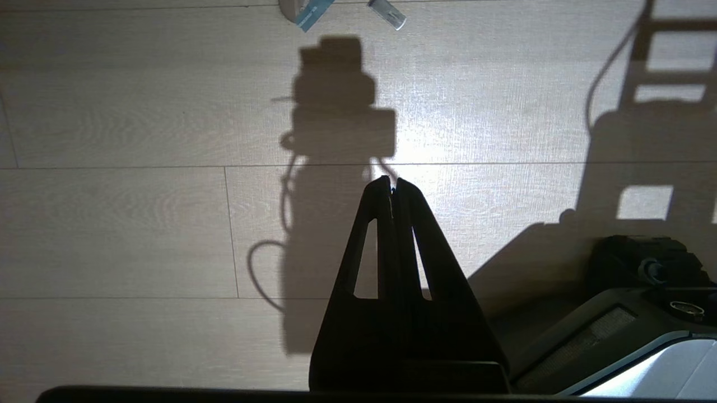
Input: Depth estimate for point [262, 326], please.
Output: 55.3 centimetres, roughly.
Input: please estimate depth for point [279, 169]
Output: Depth: 49.4 centimetres.
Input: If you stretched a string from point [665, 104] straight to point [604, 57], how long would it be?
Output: I get 10.0 centimetres.
